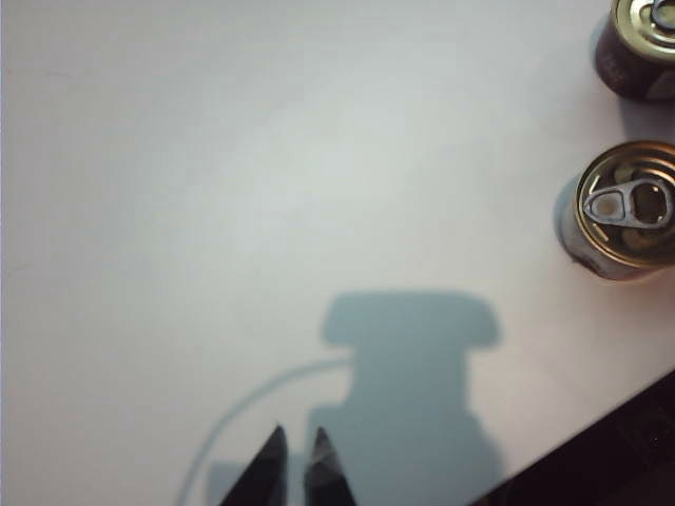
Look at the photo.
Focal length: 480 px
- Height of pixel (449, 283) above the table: 0.0 centimetres
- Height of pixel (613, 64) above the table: 1.6 centimetres
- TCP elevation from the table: 15.2 centimetres
